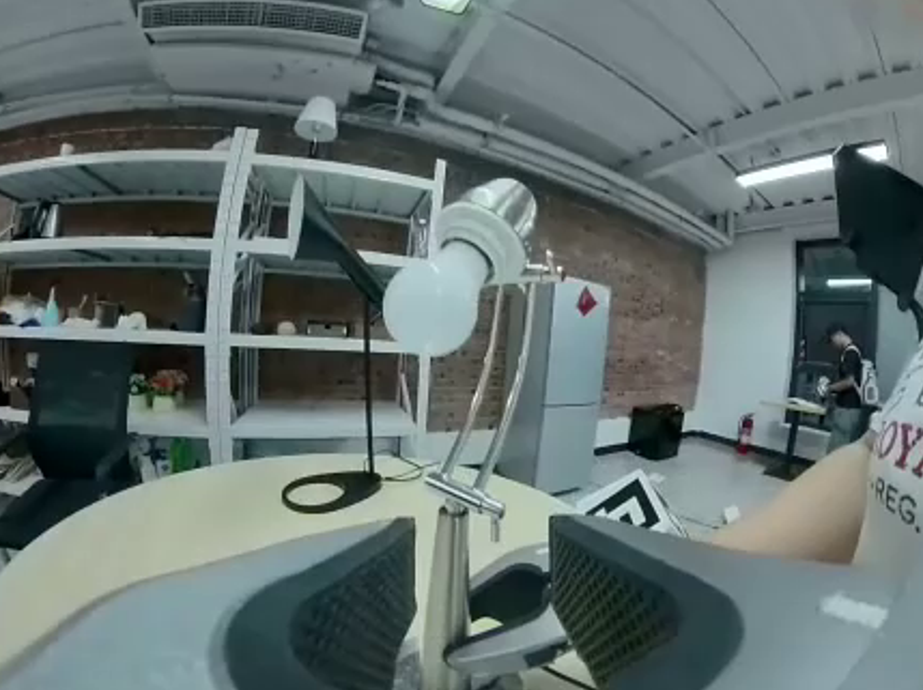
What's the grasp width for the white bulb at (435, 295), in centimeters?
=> ~4.2 cm
